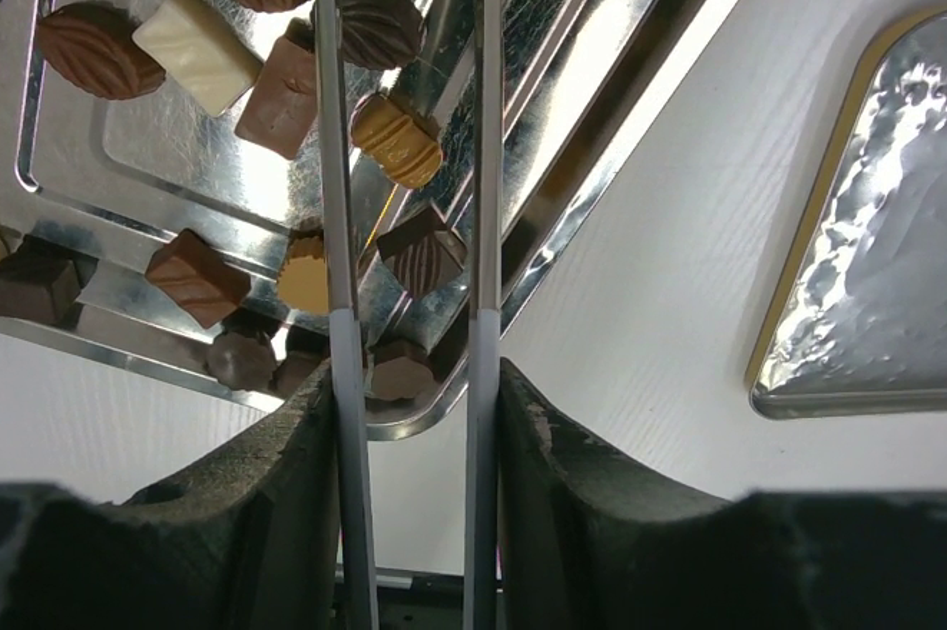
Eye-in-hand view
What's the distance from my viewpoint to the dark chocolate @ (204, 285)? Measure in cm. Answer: about 23.4 cm
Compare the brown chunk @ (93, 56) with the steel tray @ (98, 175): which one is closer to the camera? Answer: the brown chunk
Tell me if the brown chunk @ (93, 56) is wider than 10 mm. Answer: yes
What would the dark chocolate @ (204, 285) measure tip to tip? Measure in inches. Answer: about 1.4 in
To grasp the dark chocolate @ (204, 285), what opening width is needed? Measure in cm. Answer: about 2.4 cm
